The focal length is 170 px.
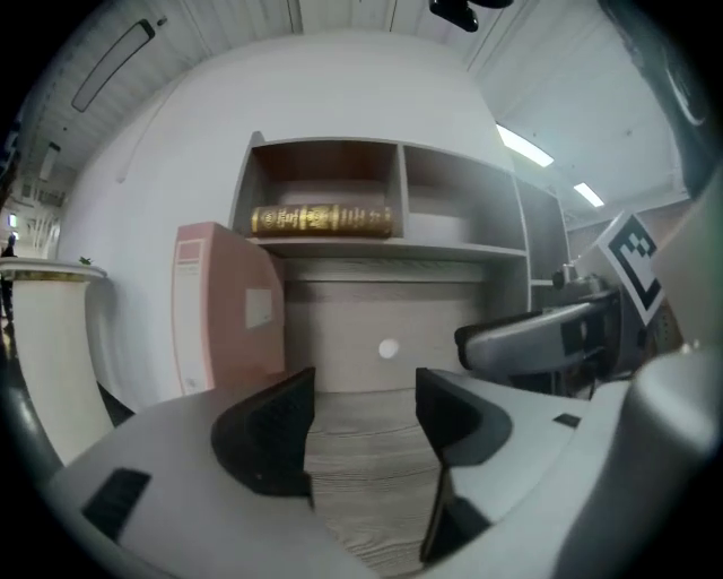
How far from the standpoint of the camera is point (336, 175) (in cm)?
37.9

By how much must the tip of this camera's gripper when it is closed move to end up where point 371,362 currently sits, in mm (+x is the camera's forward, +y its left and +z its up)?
(291, -9, -128)

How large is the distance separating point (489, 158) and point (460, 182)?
297mm

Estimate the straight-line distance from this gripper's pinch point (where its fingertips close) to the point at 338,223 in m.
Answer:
0.203

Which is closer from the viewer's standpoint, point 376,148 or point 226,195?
point 376,148

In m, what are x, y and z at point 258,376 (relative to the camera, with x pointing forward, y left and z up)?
(0.221, 0.163, -0.134)

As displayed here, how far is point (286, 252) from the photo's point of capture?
317mm

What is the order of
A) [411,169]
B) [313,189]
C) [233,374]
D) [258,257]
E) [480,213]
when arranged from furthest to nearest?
[480,213]
[313,189]
[411,169]
[258,257]
[233,374]

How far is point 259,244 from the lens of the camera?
0.254 metres

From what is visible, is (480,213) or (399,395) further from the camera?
(480,213)

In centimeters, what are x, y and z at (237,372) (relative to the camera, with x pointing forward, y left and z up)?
(17.1, 15.7, -10.4)

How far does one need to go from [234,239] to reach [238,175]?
199 mm

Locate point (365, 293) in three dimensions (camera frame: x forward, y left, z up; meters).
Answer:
(0.398, -0.003, -0.011)

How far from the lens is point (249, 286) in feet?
0.675

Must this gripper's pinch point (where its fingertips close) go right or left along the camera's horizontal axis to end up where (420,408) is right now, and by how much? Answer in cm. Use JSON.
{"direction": "right", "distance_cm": 2.4}

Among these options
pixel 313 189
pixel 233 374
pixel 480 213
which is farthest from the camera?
pixel 480 213

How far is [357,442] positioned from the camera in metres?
0.228

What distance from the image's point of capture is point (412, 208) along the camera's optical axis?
41.5 cm

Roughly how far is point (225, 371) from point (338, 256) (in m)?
0.283

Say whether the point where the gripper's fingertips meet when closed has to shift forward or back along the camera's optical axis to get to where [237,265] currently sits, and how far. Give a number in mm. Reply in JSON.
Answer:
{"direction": "forward", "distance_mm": 68}

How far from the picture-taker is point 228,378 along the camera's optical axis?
15.1cm

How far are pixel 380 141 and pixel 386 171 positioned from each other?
0.295 feet

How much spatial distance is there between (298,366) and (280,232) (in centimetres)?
31.3

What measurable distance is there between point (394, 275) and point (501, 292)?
0.296m

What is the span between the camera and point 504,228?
36.1 centimetres

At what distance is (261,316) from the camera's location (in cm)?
24.3

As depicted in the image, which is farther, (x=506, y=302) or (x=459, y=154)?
(x=506, y=302)
